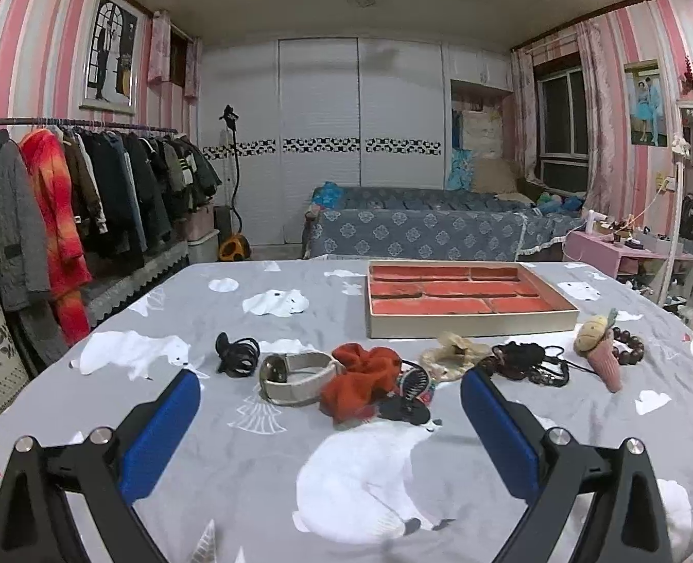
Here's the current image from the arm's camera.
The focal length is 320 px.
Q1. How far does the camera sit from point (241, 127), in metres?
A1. 3.243 m

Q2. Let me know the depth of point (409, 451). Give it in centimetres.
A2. 23.3 cm

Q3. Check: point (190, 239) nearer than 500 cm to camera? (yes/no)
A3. yes

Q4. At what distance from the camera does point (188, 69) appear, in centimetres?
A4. 268.6 cm

